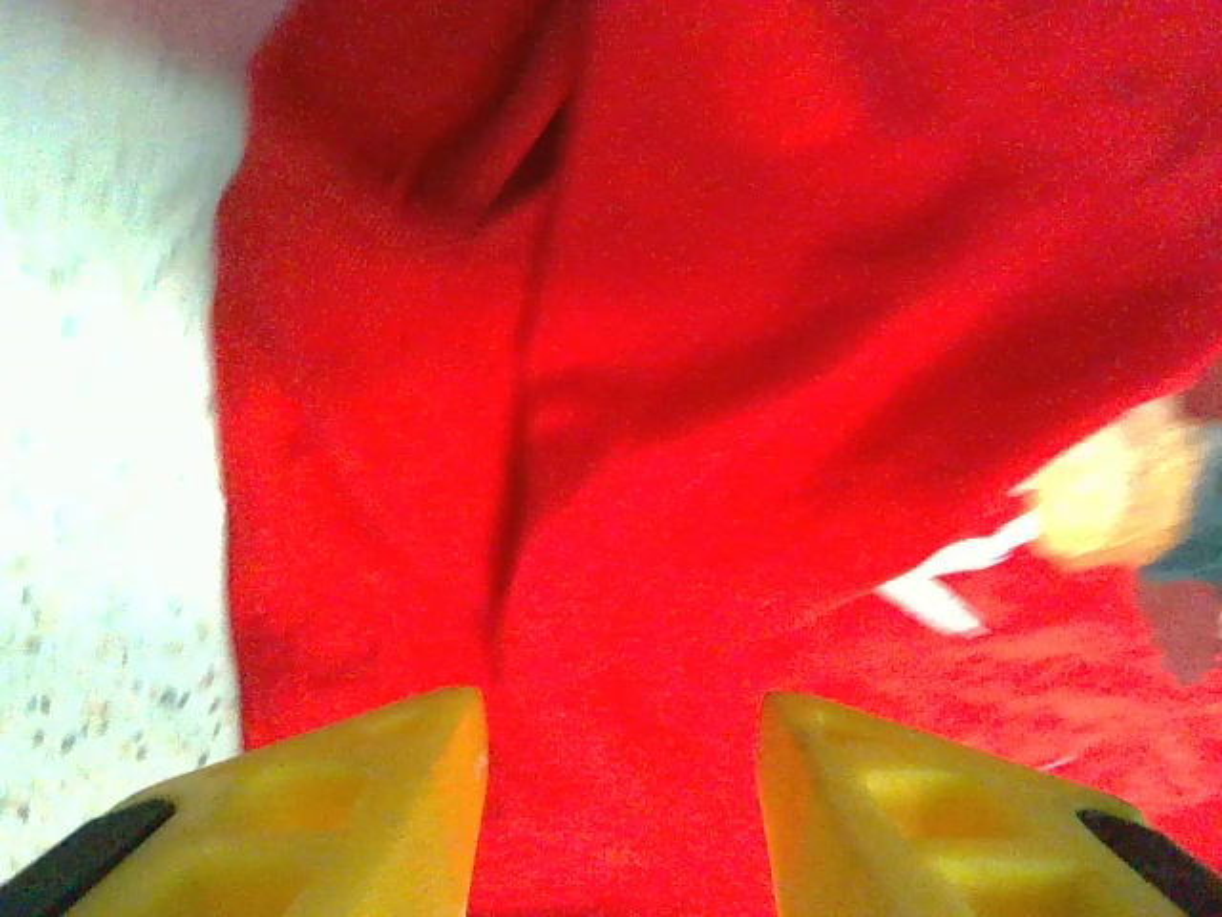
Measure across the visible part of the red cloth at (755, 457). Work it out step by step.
Actual size ≈ 18.7 cm
Opposite edges: (224, 457), (1049, 457)
Apparent size = 1049 - 224 = 825 px
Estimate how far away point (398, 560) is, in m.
0.157
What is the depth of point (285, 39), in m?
0.120
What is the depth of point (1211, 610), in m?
0.254
